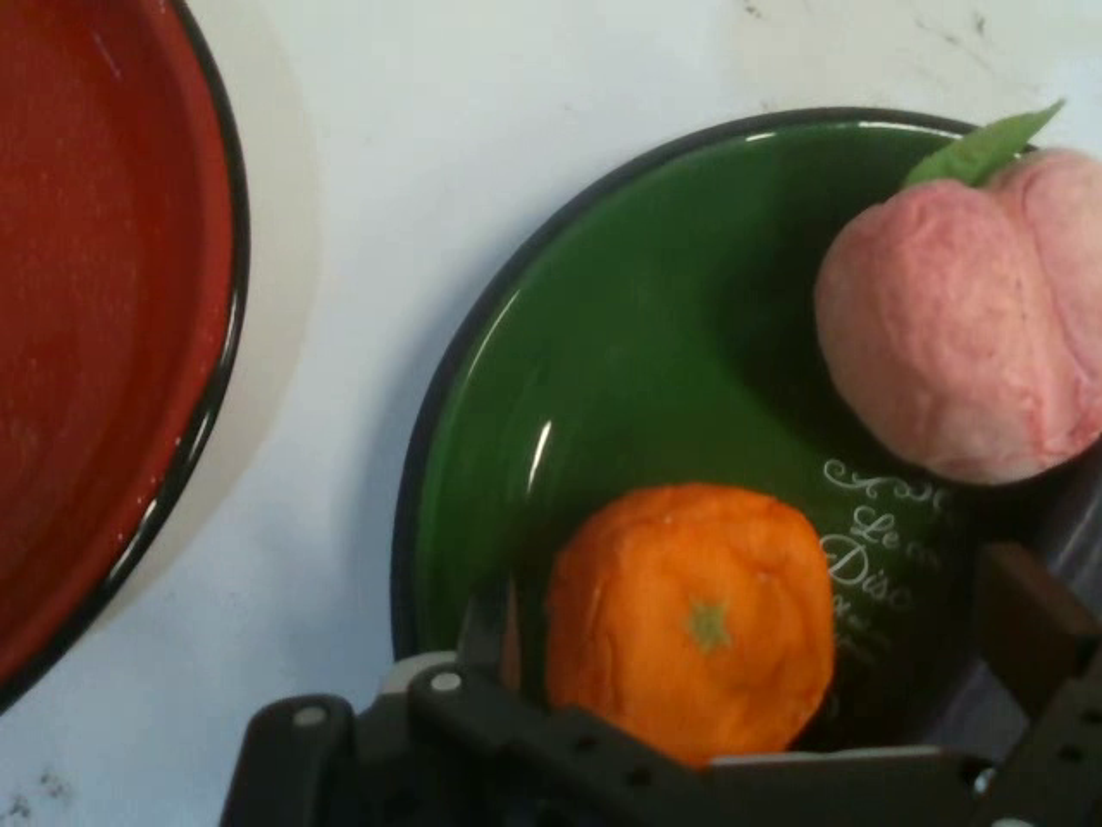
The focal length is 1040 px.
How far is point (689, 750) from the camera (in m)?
0.19
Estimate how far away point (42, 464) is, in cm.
22.8
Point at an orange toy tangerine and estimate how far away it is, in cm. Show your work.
Pixel: (691, 612)
Edge pixels: (548, 625), (832, 625)
Span in pixels = 832 − 548 = 284 px
Real span ≈ 5.6 cm
Distance = focal length × real span ÷ span in pixels = 1040 × 5.6 ÷ 284 = 20.5 cm
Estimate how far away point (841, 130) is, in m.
0.25
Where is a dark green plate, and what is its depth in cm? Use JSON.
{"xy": [641, 352], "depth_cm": 25.7}
